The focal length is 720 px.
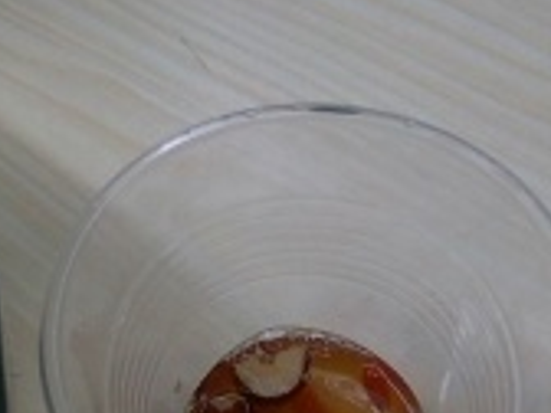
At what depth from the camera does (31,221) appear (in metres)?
0.213

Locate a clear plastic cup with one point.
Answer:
[316, 237]

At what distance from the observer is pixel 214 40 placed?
254mm

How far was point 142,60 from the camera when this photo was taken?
24.9 centimetres

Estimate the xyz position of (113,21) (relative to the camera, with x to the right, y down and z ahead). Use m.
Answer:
(-0.060, -0.067, 0.261)

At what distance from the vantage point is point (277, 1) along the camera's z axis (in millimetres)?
265

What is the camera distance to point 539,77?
9.53 inches

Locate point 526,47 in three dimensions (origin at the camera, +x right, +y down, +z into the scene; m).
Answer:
(0.083, -0.053, 0.250)

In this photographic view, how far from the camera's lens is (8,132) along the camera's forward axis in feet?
0.763

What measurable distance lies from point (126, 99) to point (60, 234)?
5.5 centimetres

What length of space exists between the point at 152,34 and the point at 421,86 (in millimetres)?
96

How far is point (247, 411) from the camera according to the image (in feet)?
0.507

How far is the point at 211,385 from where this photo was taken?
158mm
